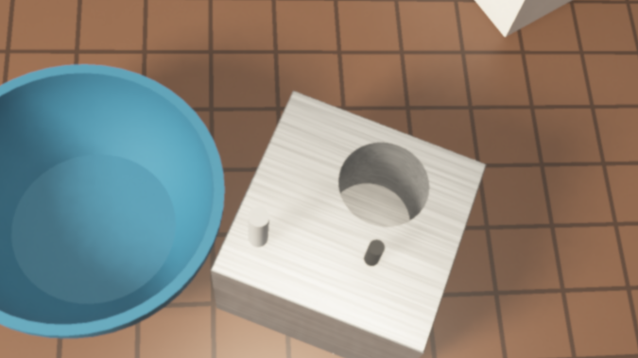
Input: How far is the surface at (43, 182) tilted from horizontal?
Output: 0°
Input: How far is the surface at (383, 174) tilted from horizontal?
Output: 90°
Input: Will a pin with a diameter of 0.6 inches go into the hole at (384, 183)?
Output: yes
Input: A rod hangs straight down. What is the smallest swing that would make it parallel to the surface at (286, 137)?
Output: 90°
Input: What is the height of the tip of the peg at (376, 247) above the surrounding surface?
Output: 0.5 inches
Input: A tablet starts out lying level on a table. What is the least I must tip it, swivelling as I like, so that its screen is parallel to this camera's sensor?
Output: 24°
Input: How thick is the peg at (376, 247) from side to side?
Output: 0.2 inches
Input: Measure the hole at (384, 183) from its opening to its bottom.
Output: 1.5 inches
